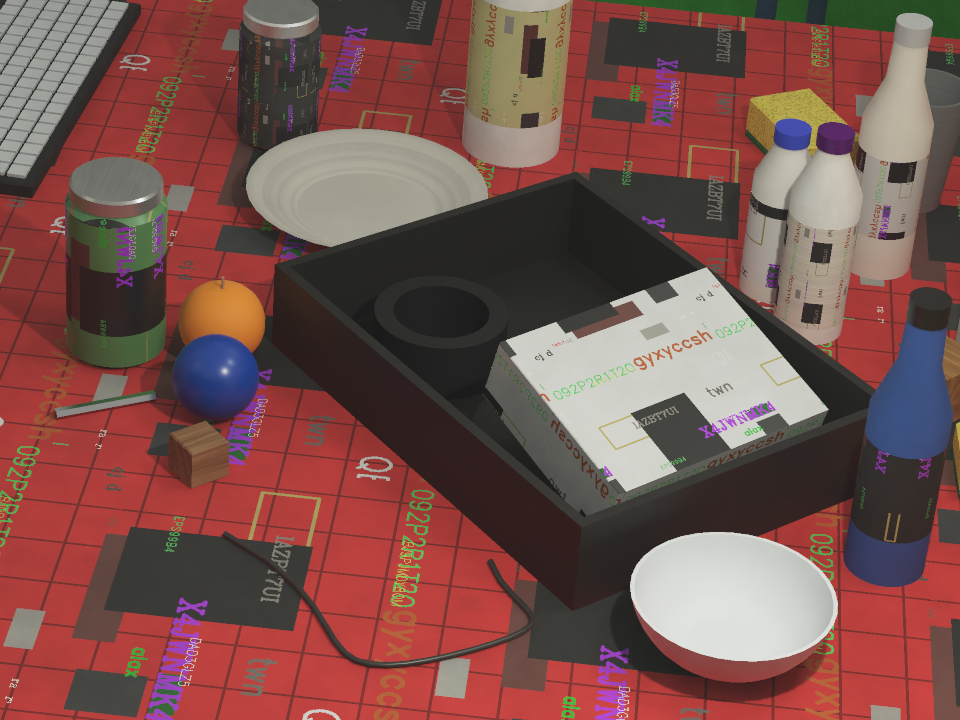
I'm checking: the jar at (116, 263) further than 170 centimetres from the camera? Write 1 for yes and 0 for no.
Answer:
1
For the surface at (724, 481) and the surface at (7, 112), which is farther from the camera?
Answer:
the surface at (7, 112)
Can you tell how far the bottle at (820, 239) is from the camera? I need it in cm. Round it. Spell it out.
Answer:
two hundred thirty-seven centimetres
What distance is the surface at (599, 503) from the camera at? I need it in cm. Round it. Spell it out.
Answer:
two hundred fourteen centimetres
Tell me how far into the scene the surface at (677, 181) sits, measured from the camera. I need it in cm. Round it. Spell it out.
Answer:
two hundred sixty-four centimetres
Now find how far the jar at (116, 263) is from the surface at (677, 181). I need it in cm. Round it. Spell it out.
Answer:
fifty-nine centimetres
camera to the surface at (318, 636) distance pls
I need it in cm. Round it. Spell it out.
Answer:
two hundred seven centimetres
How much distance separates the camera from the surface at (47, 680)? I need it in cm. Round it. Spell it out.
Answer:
two hundred one centimetres
